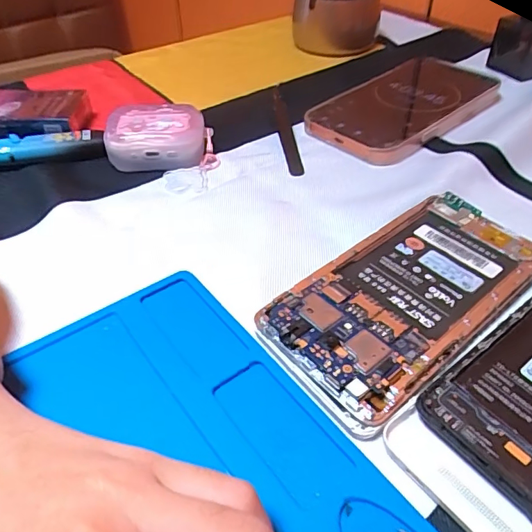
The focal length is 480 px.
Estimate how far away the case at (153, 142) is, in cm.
32.7
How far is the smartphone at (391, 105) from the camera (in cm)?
37.4
